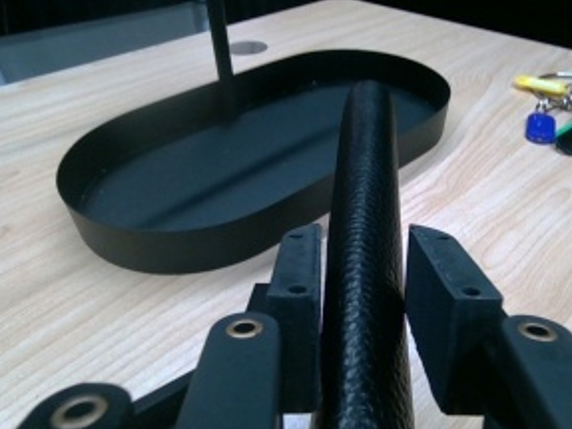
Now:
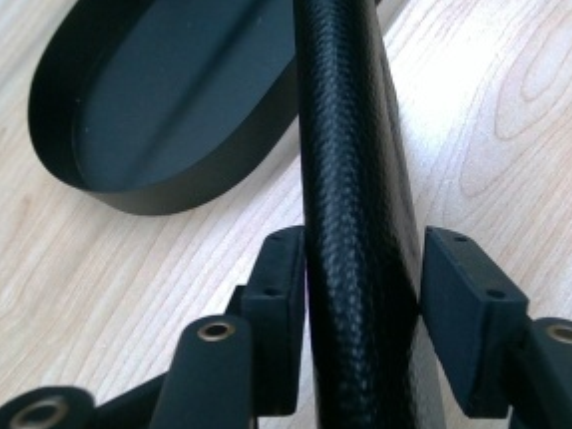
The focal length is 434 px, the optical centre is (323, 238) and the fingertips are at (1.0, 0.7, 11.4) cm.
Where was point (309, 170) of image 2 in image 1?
[340, 197]
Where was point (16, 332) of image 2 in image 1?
out of view
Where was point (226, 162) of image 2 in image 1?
[227, 240]
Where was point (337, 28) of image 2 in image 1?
[376, 130]
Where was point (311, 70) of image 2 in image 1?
[353, 141]
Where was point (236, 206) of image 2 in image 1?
[221, 282]
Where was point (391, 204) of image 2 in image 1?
[394, 240]
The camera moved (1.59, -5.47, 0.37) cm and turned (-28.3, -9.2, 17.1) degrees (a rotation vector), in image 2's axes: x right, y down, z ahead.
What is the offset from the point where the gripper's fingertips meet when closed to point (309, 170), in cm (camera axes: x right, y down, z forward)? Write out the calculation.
In image 1: (340, 197)
Lens distortion: small
With the camera's turn undone = (340, 197) rotated by (28.3, 9.2, -17.1) degrees = (369, -68)
Disparity in y = -68 − 170 = -238 px
Pixels from centre = -68 − 238 = -306 px
Depth = (focal length × move down − pixels from centre × move ahead) ÷ disparity = (434 × (-5.47) − (-306) × 0.37) ÷ (-238) = (-2373.98 − (-113.22)) ÷ (-238) = -2260.76 ÷ (-238) = 9.5 cm
Right of the camera = (x − centre x) × depth ÷ focal length = (309 − 323) × 9.5 ÷ 434 = -0.3 cm
Down from the camera = (y − centre y) × depth ÷ focal length = (170 − 238) × 9.5 ÷ 434 = -1.5 cm
From the fingertips = (right, down, depth) − fingertips = (-0.3, -1.5, 9.5) − (1.0, 0.7, 11.4) = (-1.3, -2.2, -1.9) cm
Between the fingers? no
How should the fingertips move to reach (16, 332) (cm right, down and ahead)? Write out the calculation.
In image 1: out of view, so can't triangulate
Depth ≈ 23.0 cm
Right of the camera = (x − centre x) × depth ÷ focal length = (16 − 323) × 23.0 ÷ 434 = -16.3 cm
Down from the camera = (y − centre y) × depth ÷ focal length = (332 − 238) × 23.0 ÷ 434 = 5.0 cm
From the fingertips = (right, down, depth) − fingertips = (-16.3, 5.0, 23.0) − (1.0, 0.7, 11.4) = (-17.3, 4.3, 11.6) cm
Between the fingers? no
